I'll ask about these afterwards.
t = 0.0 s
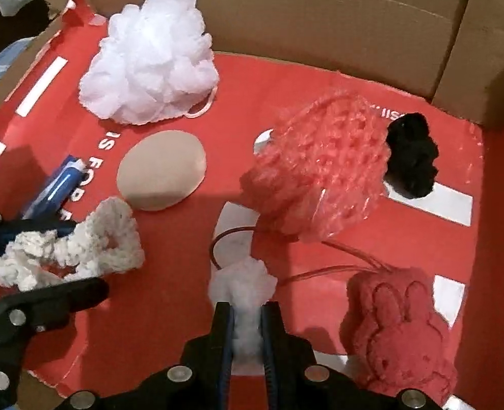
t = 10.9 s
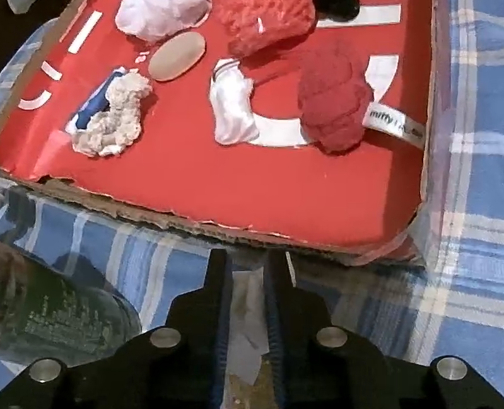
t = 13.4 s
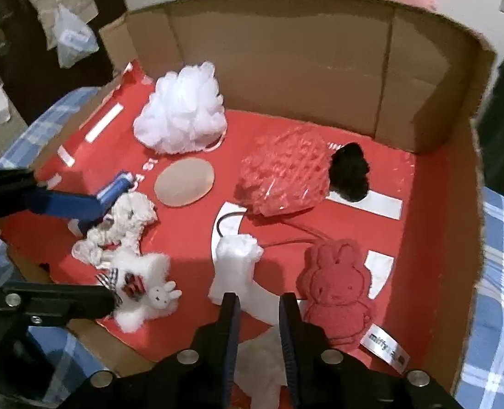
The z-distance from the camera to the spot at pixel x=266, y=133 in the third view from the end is 7.3 inches.
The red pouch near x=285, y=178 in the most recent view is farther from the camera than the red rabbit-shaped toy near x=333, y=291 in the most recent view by 1.3 inches.
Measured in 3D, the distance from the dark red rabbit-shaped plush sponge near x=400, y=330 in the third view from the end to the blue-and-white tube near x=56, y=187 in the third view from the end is 8.1 inches.
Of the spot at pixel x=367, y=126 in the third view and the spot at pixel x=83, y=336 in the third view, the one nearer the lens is the spot at pixel x=83, y=336 in the third view.
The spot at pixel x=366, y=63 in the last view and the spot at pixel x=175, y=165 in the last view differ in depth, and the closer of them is the spot at pixel x=366, y=63 in the last view.
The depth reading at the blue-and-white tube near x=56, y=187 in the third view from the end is 6.8 inches.
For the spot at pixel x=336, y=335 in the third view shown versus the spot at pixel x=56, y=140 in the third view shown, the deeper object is the spot at pixel x=56, y=140 in the third view shown.
